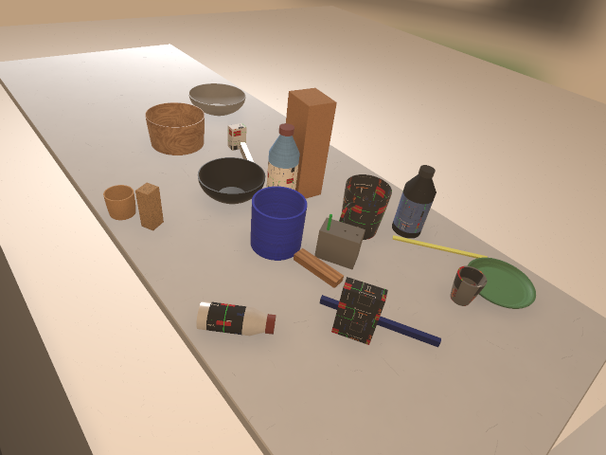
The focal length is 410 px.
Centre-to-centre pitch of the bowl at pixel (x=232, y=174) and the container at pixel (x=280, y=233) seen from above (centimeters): 18 cm
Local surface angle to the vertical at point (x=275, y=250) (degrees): 0 degrees
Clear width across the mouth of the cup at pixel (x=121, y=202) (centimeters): 5 cm
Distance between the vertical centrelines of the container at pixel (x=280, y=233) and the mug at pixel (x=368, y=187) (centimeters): 19 cm
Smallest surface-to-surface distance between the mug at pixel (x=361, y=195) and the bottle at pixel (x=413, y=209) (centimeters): 3 cm
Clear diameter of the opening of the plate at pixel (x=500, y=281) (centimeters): 12 cm
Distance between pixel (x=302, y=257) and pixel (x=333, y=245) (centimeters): 6 cm
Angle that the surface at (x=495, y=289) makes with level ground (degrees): 0 degrees
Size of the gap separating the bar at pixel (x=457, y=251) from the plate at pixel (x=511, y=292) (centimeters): 1 cm
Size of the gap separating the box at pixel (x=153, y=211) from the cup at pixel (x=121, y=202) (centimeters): 3 cm
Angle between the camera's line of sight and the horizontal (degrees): 39 degrees
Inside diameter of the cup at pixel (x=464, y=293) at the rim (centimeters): 5 cm
